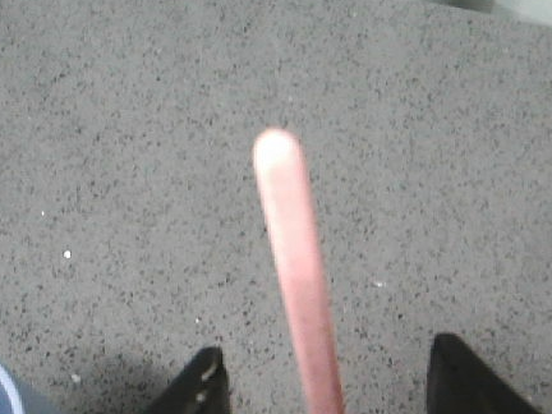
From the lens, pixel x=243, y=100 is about 382 mm away.
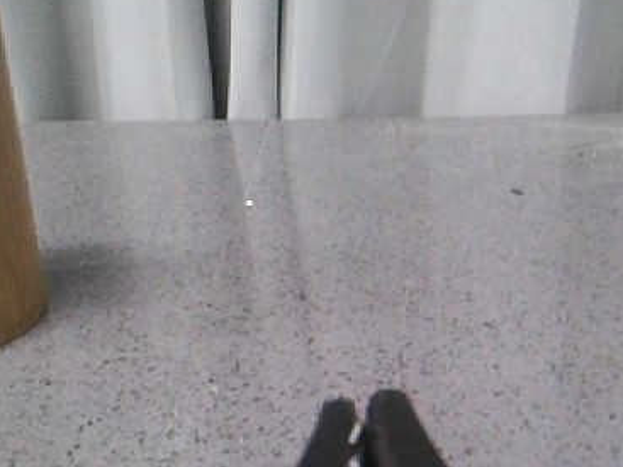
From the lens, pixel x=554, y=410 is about 289 mm away.
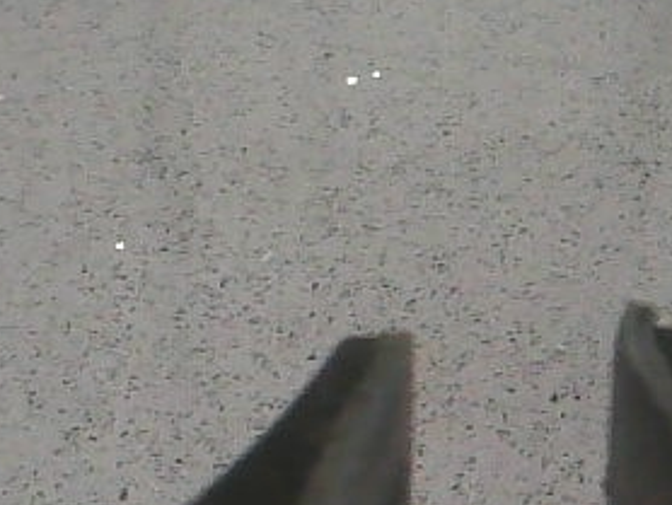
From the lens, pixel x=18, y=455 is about 372 mm away.
